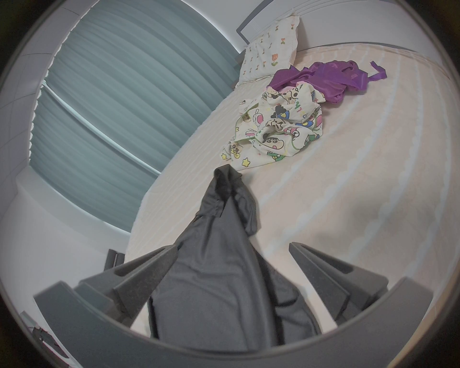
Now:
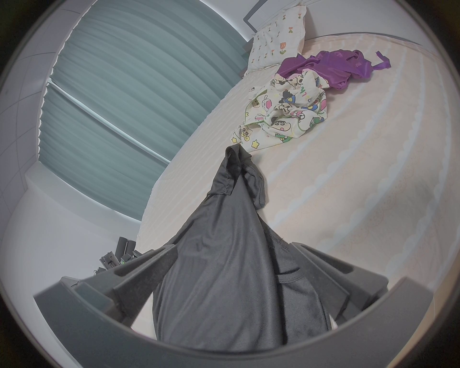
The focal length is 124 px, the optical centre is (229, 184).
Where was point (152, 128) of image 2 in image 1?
[143, 138]
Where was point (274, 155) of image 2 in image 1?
[267, 175]
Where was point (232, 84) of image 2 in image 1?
[223, 96]
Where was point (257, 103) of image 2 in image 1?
[248, 118]
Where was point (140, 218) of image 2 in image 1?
[129, 231]
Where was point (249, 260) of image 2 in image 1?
[240, 291]
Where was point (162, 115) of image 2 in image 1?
[152, 125]
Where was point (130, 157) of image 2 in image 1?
[119, 167]
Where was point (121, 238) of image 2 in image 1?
[110, 251]
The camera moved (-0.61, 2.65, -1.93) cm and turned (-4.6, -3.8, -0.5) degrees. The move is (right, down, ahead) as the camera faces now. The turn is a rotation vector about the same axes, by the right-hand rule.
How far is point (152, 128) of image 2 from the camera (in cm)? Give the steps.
Match in image 1: (143, 138)
Lens distortion: too large to triangulate
Depth by eye ≈ 130.0 cm
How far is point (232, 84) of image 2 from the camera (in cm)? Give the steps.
Match in image 1: (223, 96)
Lens distortion: too large to triangulate
Depth by eye ≈ 121.9 cm
